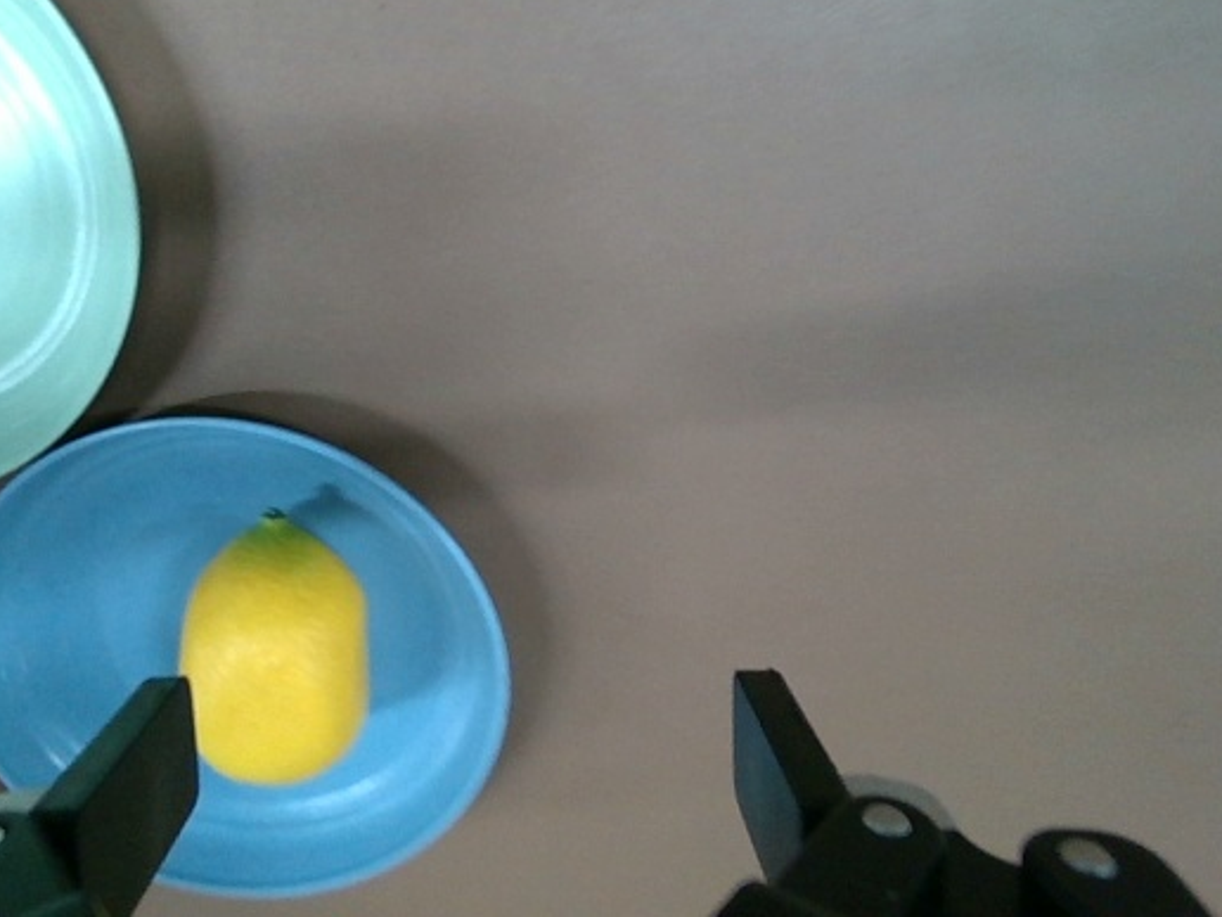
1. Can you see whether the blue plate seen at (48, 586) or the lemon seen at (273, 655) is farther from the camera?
Probably the blue plate.
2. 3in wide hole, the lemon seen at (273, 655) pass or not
Yes
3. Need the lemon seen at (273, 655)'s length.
Best guess, 8.4cm.
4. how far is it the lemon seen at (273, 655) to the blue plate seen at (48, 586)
About 10.2cm, straight-line.
